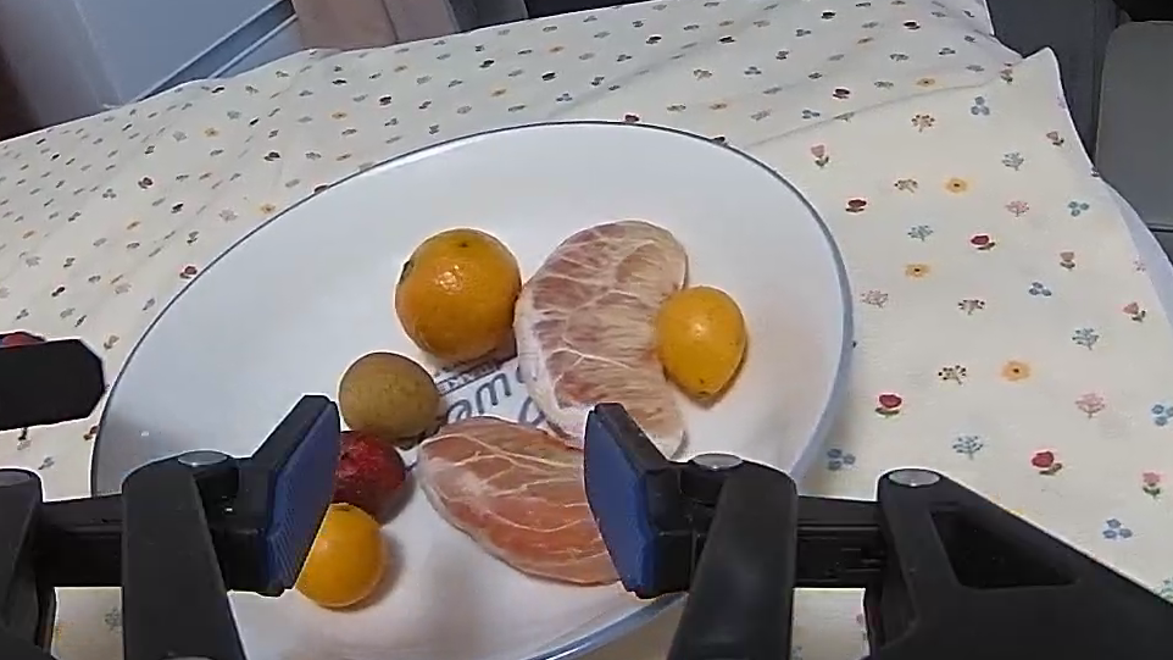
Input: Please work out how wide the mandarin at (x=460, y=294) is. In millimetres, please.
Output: 35 millimetres
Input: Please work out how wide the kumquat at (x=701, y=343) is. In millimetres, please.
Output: 27 millimetres
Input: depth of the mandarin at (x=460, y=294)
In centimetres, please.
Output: 25.4 centimetres
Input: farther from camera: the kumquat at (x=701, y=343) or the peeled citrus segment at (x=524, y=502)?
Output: the kumquat
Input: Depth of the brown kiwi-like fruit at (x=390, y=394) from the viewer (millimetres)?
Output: 239 millimetres
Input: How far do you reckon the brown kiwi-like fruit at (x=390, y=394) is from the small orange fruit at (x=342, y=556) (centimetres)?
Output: 5.2 centimetres
